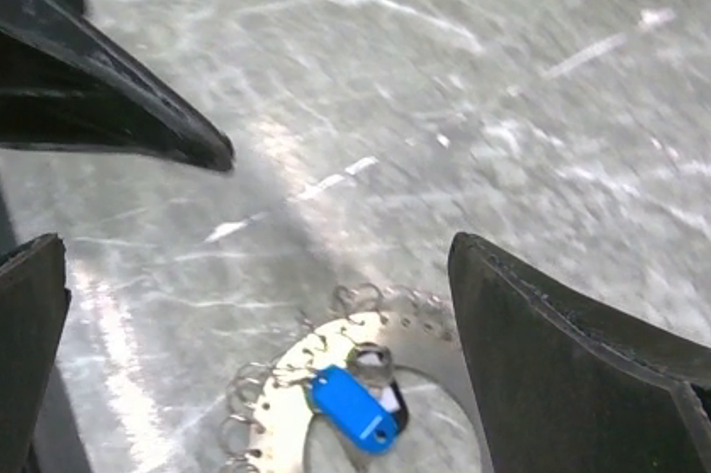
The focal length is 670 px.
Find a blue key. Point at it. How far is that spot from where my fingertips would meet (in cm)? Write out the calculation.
Where the fingertips would meet: at (255, 249), depth ≈ 14.9 cm
Blue key: at (340, 397), depth ≈ 32.9 cm
Ahead = object depth - fingertip depth = 32.9 - 14.9 = 18.0 cm
Right of the fingertips ≈ 3.6 cm
Down from the fingertips ≈ 9.6 cm
Straight-line distance = √(ahead² + right² + down²) = √(18.0² + 3.6² + 9.6²) = 20.7 cm
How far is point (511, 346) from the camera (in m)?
0.110
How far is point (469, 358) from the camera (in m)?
0.137
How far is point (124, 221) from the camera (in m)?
0.398
